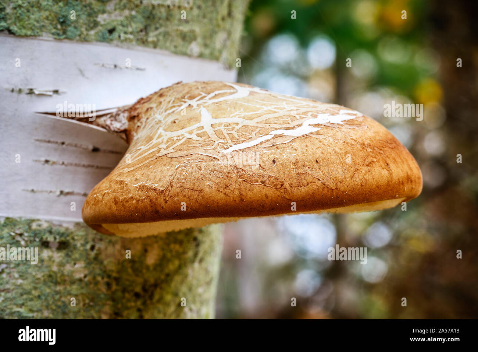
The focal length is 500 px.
How much length does the birch polypore mushroom at pixel <245, 160> have?
Answer: About 0.140m.
